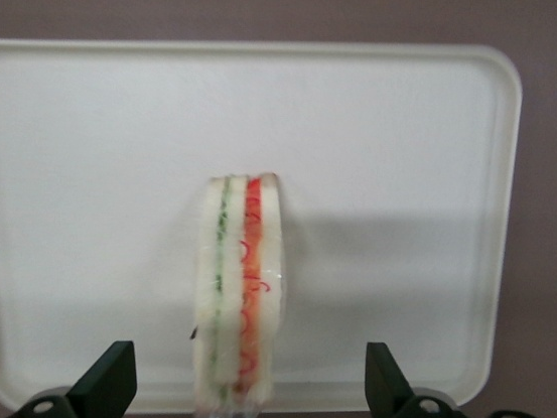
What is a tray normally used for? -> A tray is normally used for holding or carrying items such as food and dishes.
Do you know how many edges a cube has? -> Yes, a cube has twelve edges.
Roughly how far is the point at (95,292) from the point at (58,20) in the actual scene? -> 18.8 cm
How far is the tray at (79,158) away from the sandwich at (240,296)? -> 15.4 cm
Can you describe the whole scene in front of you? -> A white tray with rounded corners rests on a brownish surface, and a wrapped sandwich with green and red-orange filling layers stands out near its middle. The two dark fingers of my gripper reach in from the bottom of the view, one on each side of the sandwich. Soft shadows fall across the tray.
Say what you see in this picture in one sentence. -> I see a wrapped sandwich with white bread and colorful fillings lying on a white tray, with my dark gripper fingers at the bottom of the view.
